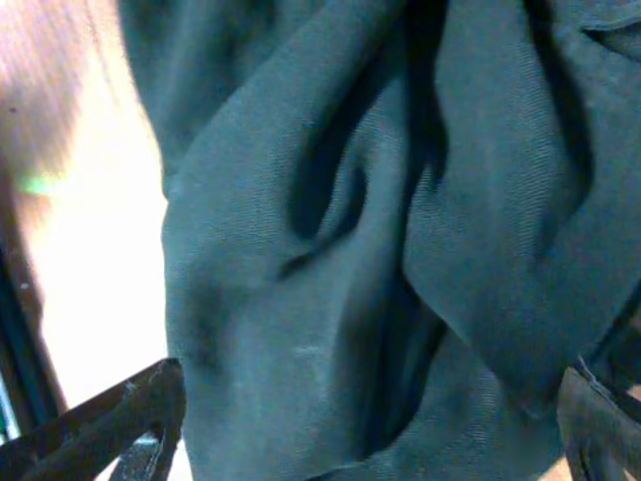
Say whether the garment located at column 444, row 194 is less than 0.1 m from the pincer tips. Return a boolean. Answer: true
